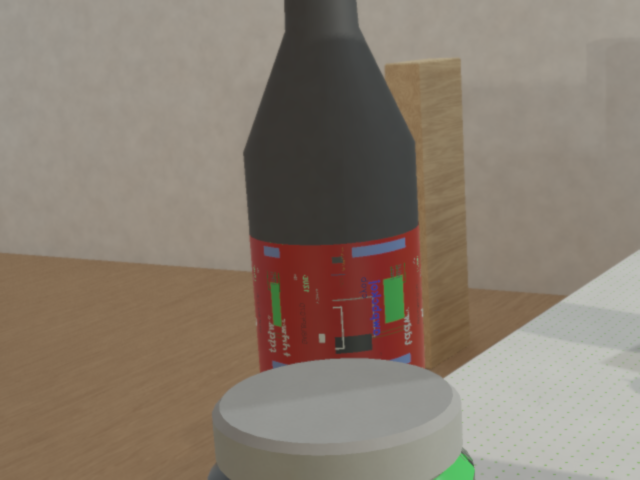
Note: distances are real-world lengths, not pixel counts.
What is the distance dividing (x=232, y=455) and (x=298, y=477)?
0.77 inches

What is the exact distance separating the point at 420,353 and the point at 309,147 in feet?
0.35

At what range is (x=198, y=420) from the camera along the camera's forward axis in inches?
103.36

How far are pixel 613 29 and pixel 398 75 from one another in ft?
3.14

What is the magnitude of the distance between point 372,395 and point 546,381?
43.6 centimetres

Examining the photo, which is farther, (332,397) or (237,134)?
(237,134)

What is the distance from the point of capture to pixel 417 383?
0.860ft

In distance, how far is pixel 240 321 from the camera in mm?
3509

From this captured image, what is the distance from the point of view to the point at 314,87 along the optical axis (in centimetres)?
41.2

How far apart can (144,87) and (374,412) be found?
165.35 inches

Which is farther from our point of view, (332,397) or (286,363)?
(286,363)

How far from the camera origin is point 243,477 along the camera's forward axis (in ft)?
0.78

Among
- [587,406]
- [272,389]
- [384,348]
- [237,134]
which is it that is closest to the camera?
[272,389]

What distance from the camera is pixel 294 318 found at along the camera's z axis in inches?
16.73

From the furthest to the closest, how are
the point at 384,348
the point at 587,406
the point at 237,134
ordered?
the point at 237,134
the point at 587,406
the point at 384,348

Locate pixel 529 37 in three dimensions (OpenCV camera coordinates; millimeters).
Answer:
(719, -695, 3450)

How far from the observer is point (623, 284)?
890mm

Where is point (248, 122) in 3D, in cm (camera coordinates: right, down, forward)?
(-29.1, -47.8, 408.9)

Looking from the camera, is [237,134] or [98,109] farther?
[98,109]

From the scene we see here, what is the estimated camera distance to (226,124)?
4.14 metres

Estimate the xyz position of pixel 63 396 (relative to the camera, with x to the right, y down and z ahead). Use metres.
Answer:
(-0.732, 0.447, 2.870)

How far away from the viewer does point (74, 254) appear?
15.500 ft

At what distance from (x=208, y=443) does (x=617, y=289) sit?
1745mm
